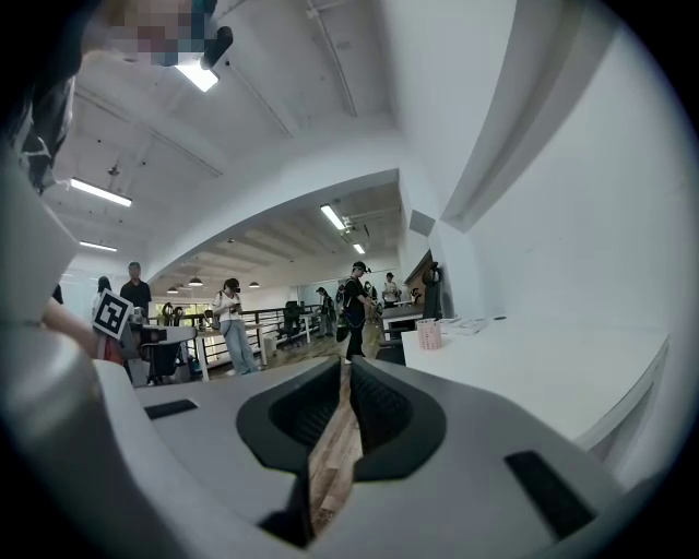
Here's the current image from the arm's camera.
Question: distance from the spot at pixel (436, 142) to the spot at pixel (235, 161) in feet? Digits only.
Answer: 10.2

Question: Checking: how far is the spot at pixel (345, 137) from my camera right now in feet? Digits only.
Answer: 5.3

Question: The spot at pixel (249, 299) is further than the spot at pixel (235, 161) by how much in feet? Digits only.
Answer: 10.0

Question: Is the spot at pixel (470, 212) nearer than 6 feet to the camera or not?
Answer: Yes

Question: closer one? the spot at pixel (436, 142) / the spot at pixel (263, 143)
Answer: spot at pixel (436, 142)

